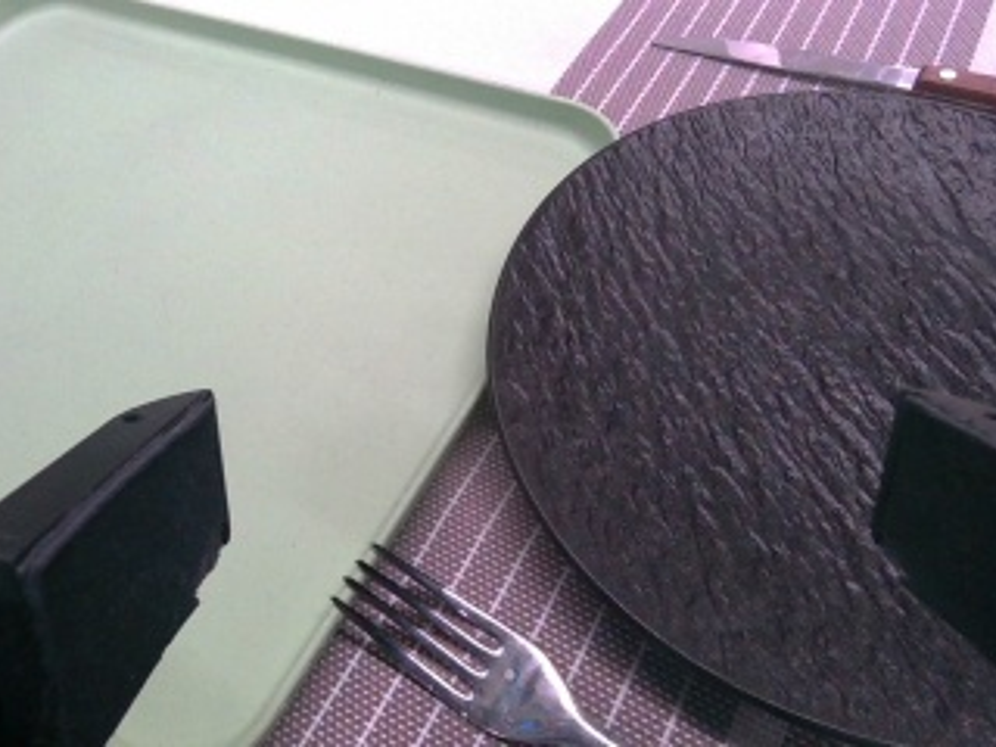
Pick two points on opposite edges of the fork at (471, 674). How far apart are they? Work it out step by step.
True size ~ 2.3 cm
Edge pixels: (451, 705), (503, 627)
Apparent size = sqrt((503 - 451)**2 + (705 - 627)**2) = 94 px
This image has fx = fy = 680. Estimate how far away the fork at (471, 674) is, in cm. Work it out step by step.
Depth = focal length * true size / apparent size = 680 * 2.3 / 94 = 16.6 cm
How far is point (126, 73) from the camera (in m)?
0.340
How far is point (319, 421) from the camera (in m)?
0.218
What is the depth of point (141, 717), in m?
0.175
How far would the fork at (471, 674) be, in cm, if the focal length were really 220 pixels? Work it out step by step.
Depth = focal length * true size / apparent size = 220 * 2.3 / 94 = 5.4 cm
